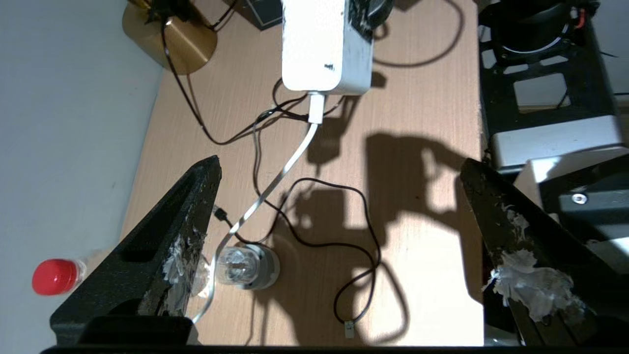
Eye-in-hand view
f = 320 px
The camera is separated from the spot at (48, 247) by 0.478 meters.
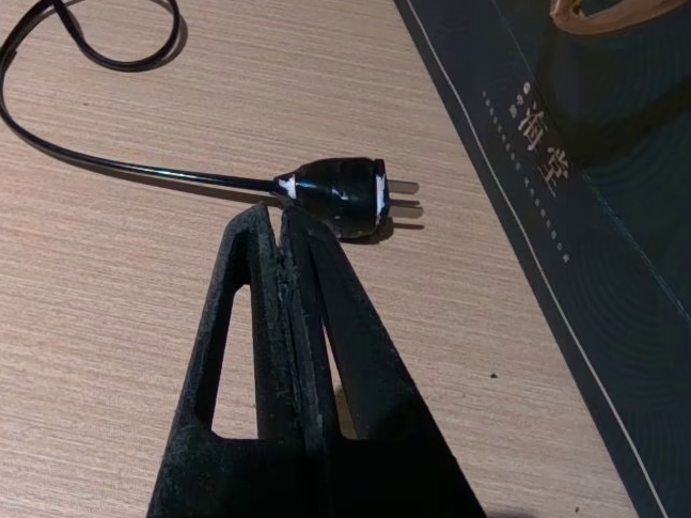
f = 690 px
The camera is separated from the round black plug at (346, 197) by 0.251 meters.
